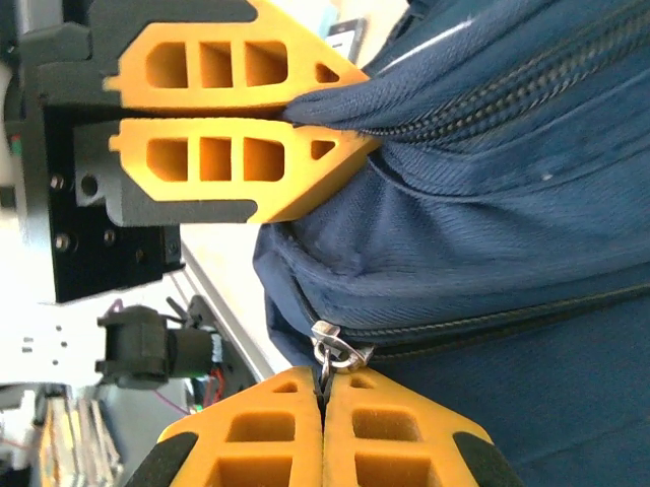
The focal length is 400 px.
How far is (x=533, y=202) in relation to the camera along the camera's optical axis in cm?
7.4

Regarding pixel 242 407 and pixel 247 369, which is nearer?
pixel 242 407

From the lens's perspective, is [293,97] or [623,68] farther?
[293,97]

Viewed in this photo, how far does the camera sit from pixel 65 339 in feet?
1.314

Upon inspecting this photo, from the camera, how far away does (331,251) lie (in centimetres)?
10.1

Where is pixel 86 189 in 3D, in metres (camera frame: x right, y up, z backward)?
(-0.062, 0.014, -0.104)

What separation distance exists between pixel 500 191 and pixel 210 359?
1.604ft

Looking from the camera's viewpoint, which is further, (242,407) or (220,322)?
(220,322)

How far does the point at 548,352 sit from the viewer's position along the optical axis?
0.094 meters

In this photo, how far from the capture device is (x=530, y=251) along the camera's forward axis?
7.5 centimetres

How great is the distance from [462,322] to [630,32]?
0.198 ft

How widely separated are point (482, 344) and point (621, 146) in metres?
0.050

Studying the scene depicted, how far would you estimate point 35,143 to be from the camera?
99mm

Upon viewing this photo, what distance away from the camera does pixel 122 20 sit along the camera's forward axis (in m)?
0.095

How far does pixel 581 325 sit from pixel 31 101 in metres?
0.144

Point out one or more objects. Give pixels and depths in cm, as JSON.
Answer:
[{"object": "closed zip", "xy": [488, 323], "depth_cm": 8.8}]

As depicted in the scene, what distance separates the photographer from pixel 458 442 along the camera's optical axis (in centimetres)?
6.0

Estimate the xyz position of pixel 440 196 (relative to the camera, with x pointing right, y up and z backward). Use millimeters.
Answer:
(24, 9, -81)
